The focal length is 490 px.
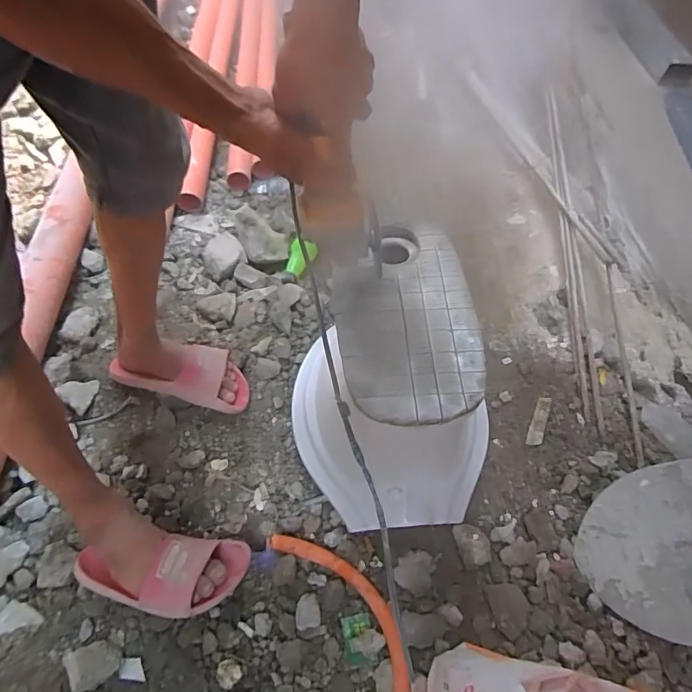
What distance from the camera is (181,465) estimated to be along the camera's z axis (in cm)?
82.4

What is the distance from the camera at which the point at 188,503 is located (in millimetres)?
794

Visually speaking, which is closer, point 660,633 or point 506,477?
point 660,633

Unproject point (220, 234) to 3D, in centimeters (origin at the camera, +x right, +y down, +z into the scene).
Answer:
(-28.0, -24.9, 110.1)

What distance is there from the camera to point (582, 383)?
950 mm

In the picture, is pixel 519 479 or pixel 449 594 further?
pixel 519 479

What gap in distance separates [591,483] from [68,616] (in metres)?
0.828

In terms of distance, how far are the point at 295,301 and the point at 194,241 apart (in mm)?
287

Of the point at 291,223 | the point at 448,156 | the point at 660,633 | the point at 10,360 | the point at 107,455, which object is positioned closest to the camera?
the point at 10,360

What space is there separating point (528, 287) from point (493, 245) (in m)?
0.141

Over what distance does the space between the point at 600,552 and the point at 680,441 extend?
26.4cm

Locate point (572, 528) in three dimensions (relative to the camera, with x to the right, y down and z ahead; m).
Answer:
(0.359, 0.291, 0.785)

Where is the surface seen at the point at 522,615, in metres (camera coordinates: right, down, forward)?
(0.253, 0.385, 0.706)

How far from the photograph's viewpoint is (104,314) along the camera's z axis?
98.8cm

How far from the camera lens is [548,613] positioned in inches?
27.75

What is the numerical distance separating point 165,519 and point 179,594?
17.1cm

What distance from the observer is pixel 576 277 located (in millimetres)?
1020

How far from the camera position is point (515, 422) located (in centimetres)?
90.2

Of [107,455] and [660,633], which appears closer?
[660,633]

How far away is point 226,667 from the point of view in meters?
0.653

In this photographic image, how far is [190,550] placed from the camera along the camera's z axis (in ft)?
2.161

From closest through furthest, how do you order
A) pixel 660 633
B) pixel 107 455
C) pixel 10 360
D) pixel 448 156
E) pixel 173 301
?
pixel 10 360 < pixel 660 633 < pixel 107 455 < pixel 173 301 < pixel 448 156

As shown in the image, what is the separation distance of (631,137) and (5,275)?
1263 millimetres
